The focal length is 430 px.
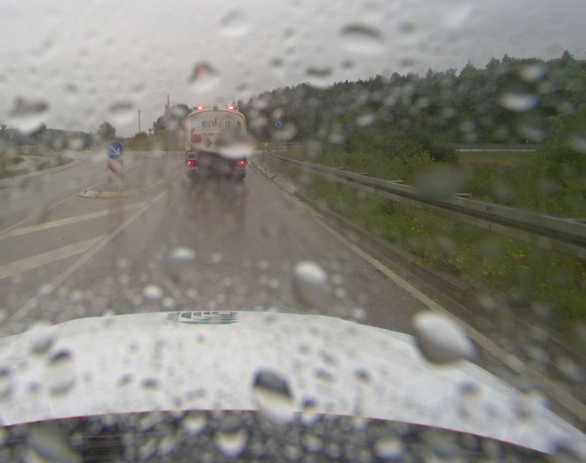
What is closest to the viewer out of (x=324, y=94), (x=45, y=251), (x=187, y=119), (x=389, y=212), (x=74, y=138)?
(x=45, y=251)

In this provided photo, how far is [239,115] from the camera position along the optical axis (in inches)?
646

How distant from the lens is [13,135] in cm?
5829

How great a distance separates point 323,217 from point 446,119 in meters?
70.1

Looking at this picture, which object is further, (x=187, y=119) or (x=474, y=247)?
(x=187, y=119)

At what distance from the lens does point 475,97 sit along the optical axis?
71.1m

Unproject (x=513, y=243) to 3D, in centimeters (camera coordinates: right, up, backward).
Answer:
(232, -7, -551)

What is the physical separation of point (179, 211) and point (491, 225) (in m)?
10.2

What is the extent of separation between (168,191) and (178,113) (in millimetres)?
3065

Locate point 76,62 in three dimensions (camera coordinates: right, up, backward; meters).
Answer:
(-6.60, 5.03, -11.64)

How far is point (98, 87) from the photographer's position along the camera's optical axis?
12057mm

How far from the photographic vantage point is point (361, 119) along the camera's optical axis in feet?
242

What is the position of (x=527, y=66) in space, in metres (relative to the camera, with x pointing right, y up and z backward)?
(34.00, 24.73, -70.21)

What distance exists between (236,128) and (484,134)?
62.8m

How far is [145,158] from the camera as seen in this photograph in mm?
13140

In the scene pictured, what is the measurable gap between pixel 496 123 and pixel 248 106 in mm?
63744

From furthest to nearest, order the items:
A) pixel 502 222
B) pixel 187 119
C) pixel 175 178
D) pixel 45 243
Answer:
pixel 187 119 > pixel 175 178 > pixel 45 243 > pixel 502 222

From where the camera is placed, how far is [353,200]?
372 inches

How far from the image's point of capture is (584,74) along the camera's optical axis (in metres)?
10.2

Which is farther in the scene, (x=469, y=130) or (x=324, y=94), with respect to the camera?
(x=324, y=94)

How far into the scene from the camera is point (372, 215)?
7.93 m

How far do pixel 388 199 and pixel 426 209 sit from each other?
168cm

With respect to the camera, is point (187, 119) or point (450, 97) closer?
point (187, 119)
